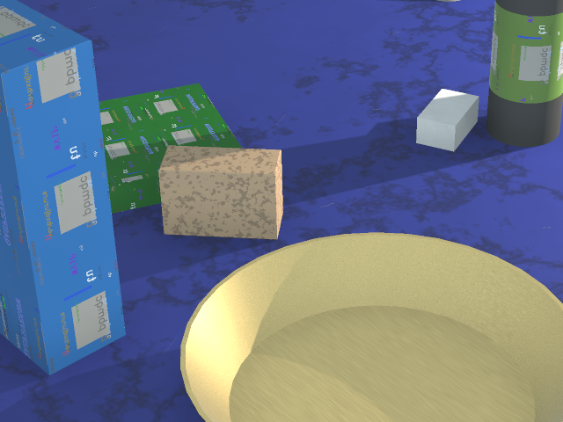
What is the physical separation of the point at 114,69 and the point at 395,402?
1.686ft

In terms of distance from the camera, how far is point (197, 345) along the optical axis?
78.5 centimetres

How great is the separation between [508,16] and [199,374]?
1.318ft

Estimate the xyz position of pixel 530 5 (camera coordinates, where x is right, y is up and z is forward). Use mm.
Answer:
(188, 155, 978)

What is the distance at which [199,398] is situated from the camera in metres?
0.742

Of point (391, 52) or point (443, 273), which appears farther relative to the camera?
point (391, 52)

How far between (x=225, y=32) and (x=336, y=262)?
43.6 centimetres

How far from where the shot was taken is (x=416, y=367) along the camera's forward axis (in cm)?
81.3

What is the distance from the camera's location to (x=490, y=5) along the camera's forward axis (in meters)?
1.275

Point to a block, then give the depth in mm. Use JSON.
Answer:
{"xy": [447, 120], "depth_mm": 1037}

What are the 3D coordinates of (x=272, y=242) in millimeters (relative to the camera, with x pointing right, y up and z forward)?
(-7, -23, 940)

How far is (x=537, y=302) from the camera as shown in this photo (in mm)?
811

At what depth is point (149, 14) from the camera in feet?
4.190

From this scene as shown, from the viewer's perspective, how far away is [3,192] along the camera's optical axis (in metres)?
0.762

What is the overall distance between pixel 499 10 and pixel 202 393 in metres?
0.418

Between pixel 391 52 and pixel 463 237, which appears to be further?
pixel 391 52

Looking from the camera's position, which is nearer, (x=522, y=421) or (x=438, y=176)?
(x=522, y=421)

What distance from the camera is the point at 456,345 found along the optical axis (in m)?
0.831
